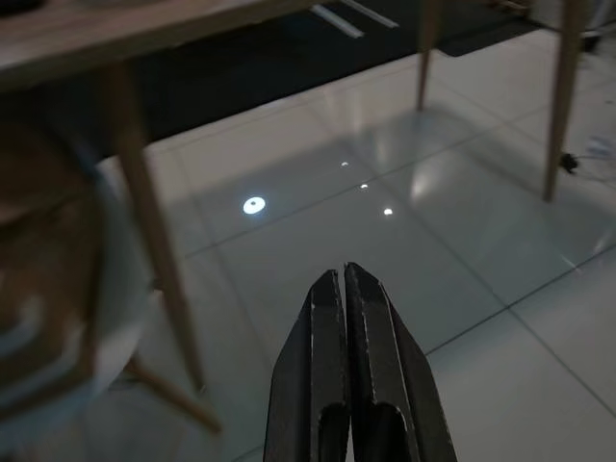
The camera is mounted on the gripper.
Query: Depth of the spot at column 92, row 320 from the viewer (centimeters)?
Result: ~42.8 centimeters.
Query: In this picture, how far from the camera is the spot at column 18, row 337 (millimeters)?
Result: ~332 millimeters.
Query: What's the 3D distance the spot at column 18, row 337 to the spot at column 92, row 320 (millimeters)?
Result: ~96 millimeters.
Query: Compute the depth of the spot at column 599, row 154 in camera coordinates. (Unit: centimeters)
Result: ~122.6 centimeters.
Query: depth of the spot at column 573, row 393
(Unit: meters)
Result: ~0.762 meters.
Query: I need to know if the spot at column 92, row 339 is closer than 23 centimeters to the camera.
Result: No.
